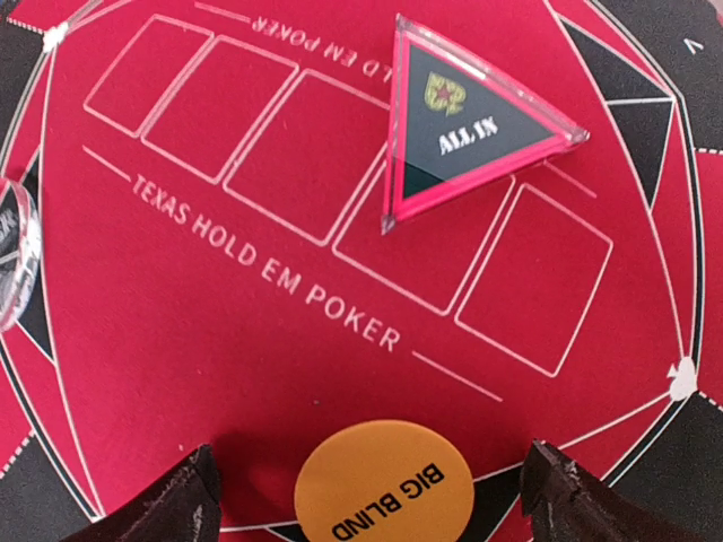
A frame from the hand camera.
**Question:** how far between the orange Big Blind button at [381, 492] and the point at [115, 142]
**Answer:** 13.6 cm

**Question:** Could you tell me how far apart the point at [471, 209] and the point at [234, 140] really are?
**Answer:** 7.1 cm

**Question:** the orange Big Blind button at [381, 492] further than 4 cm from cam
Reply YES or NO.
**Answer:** YES

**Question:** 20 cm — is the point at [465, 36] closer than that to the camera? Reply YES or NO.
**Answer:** YES

